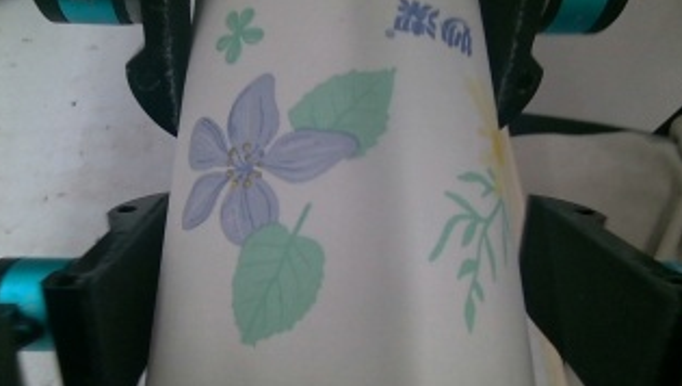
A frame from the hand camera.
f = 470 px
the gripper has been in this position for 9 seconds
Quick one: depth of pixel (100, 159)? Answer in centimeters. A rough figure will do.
20 centimetres
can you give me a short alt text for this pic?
a close-up of a white object printed with a purple flower and green leaves, between black and teal gripper parts.
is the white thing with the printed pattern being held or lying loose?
it sits between the black gripper fingers, as if it's held or about to be gripped.
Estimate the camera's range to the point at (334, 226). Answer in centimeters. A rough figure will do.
6 centimetres
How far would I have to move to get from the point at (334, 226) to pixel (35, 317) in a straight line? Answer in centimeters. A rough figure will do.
4 centimetres
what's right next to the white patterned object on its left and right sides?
black gripper parts
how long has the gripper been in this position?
9 seconds
